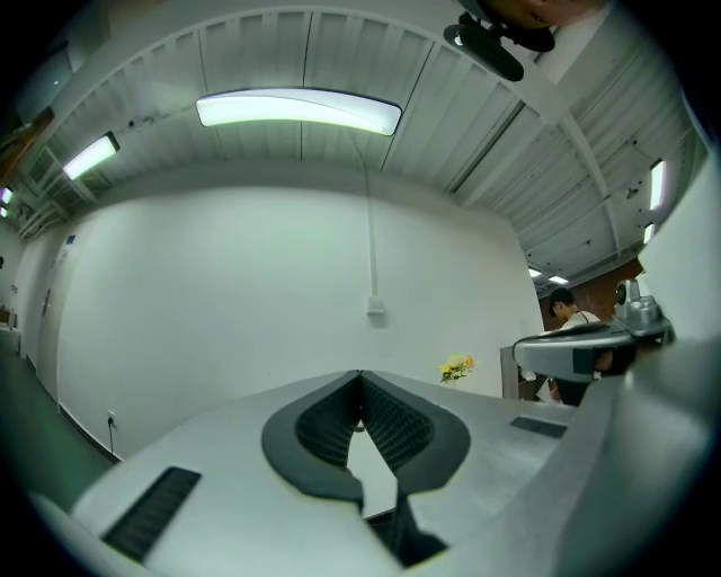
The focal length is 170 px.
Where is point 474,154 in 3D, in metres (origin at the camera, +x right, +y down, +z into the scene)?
(1.045, -1.225, 1.129)

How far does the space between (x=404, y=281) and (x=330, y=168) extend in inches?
40.67

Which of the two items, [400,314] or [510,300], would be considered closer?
[400,314]

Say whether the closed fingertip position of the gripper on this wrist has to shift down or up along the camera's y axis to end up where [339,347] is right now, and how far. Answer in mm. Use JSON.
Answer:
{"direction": "down", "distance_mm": 231}

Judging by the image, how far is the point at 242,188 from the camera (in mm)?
906

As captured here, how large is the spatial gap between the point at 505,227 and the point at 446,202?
3.376 ft

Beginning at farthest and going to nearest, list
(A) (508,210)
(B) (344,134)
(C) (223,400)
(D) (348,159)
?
(A) (508,210) > (D) (348,159) > (B) (344,134) > (C) (223,400)

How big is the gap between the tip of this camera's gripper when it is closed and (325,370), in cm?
73.5

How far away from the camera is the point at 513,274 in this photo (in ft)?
4.619

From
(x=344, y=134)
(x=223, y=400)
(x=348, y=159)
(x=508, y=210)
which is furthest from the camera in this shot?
(x=508, y=210)

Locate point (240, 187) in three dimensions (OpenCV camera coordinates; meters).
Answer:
(-0.805, -0.687, 0.906)

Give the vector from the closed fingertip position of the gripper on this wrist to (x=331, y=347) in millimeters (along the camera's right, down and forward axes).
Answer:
(-143, 228, 675)

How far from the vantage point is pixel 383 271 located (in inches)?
38.83

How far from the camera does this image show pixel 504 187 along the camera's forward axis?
1.407 meters

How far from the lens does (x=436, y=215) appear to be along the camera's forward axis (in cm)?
128.9

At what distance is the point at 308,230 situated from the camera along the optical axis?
93.8 centimetres

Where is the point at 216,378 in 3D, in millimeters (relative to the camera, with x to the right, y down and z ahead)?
(-663, 413, 595)

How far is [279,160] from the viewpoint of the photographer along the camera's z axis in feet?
3.467

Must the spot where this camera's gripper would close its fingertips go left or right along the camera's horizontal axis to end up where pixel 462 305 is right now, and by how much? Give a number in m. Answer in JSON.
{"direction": "right", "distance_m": 0.705}

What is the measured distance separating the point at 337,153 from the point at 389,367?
5.052ft

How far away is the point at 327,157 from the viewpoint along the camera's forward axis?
1142 millimetres

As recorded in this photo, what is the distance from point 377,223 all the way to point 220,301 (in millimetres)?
1025

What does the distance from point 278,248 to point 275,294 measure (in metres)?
0.260

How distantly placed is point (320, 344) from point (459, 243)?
128.5cm

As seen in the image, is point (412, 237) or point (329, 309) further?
point (412, 237)

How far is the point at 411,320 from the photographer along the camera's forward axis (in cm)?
93.8
